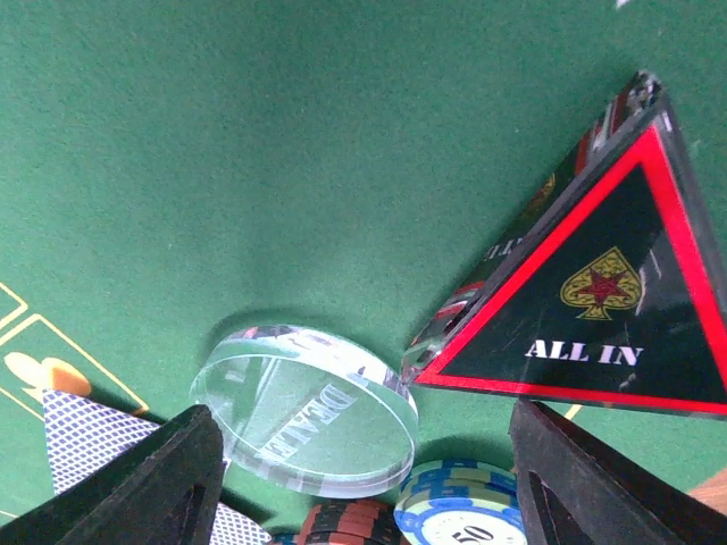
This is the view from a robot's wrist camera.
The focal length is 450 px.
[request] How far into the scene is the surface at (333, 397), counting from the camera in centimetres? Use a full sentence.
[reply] The depth of the surface at (333, 397) is 10.5cm.
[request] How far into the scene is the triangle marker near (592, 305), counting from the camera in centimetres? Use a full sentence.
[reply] The depth of the triangle marker near (592, 305) is 7.2cm.
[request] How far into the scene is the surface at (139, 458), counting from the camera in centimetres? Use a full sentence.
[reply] The depth of the surface at (139, 458) is 6.9cm.
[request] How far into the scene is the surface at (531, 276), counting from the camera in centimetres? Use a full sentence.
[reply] The depth of the surface at (531, 276) is 7.1cm.
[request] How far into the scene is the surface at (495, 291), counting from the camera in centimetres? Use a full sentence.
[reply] The depth of the surface at (495, 291) is 7.4cm.
